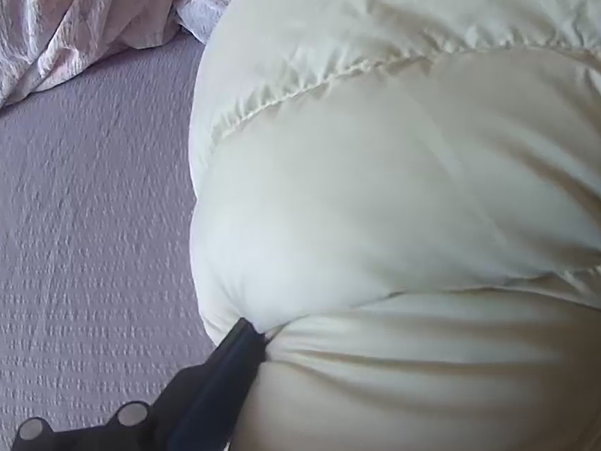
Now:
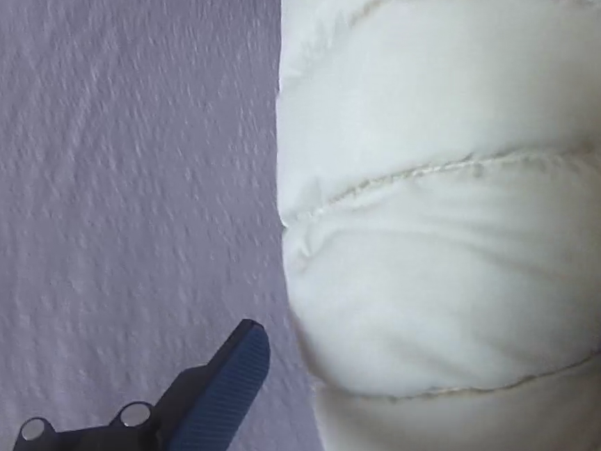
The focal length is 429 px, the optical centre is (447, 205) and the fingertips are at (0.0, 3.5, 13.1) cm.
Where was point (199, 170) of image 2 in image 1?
[134, 309]
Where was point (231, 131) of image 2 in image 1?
[161, 266]
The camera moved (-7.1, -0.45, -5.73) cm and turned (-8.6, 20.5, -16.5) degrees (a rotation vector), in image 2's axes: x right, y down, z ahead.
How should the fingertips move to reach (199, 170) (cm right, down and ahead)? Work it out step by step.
Same point in image 1: (134, 309)
Lens distortion: too large to triangulate
Depth ≈ 13.6 cm
Right of the camera ≈ -9.0 cm
Down from the camera ≈ -1.3 cm
Offset = (right, down, depth) - fingertips = (-9.0, -1.3, 13.6) - (0.0, 3.5, 13.1) = (-9.0, -4.8, 0.5) cm
Between the fingers? no
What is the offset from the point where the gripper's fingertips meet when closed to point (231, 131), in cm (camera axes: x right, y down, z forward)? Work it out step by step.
Same point in image 1: (161, 266)
Lens distortion: too large to triangulate
Depth ≈ 14.8 cm
Right of the camera ≈ -8.3 cm
Down from the camera ≈ -2.9 cm
Offset = (right, down, depth) - fingertips = (-8.3, -2.9, 14.8) - (0.0, 3.5, 13.1) = (-8.3, -6.4, 1.7) cm
Between the fingers? no
